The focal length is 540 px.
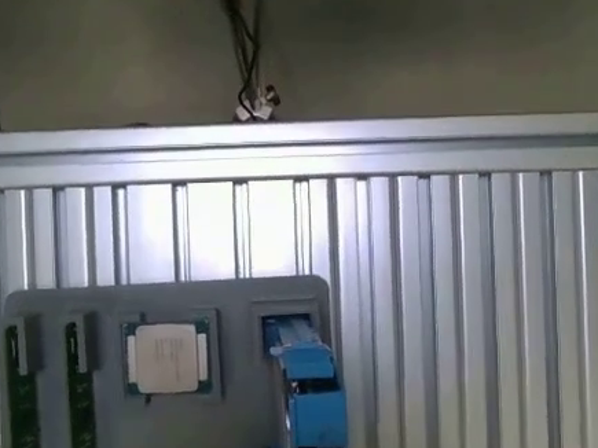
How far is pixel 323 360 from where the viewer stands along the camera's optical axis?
0.622 feet

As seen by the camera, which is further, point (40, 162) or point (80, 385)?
point (40, 162)

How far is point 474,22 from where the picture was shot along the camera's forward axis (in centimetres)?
122.8

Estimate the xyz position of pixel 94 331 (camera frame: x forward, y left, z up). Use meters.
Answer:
(0.334, 0.130, -0.068)

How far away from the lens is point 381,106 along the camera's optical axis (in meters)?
1.201

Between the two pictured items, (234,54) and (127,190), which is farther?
(234,54)

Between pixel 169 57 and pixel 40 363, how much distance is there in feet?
3.273

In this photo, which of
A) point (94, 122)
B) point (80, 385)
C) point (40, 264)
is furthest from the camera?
point (94, 122)

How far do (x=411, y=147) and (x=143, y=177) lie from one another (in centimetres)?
17.6

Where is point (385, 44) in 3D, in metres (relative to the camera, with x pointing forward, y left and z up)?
(1.213, -0.188, 0.391)

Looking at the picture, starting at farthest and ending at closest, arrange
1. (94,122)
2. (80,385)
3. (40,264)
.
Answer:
(94,122) → (40,264) → (80,385)

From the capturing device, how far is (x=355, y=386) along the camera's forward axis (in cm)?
34.6

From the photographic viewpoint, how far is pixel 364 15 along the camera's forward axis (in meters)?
1.217

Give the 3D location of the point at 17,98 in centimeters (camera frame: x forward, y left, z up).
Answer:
(118.1, 62.4, 27.9)

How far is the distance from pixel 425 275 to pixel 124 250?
0.196 m

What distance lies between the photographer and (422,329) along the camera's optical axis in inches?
13.84

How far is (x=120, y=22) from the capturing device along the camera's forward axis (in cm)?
120.7

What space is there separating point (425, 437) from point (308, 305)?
12.1 cm

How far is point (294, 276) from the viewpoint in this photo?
0.346 metres

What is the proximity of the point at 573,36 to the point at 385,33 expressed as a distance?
1.373 feet

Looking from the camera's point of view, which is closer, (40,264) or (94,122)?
(40,264)

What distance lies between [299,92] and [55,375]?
0.957 m

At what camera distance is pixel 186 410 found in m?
0.336
